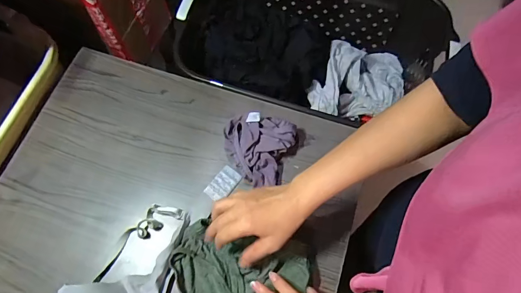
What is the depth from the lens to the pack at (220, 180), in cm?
58.0
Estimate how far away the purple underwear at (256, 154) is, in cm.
58.7
